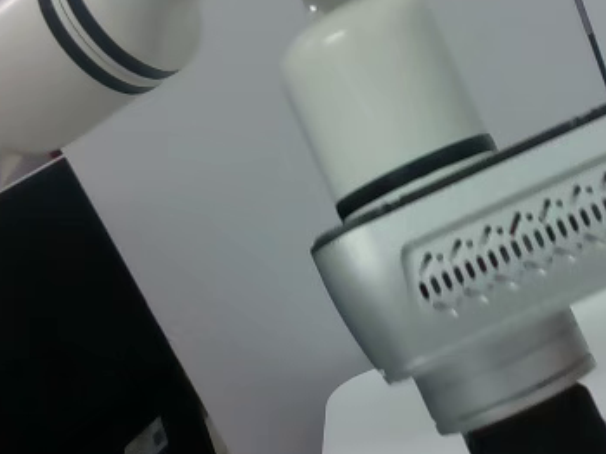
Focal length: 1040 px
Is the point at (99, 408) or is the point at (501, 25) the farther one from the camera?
the point at (99, 408)
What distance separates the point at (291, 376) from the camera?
863 millimeters
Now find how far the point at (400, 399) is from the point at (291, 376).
127 millimeters
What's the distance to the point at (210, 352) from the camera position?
859 millimeters
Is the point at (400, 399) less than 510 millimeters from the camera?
no
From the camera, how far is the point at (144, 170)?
809 millimeters
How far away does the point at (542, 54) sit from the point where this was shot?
761 millimeters
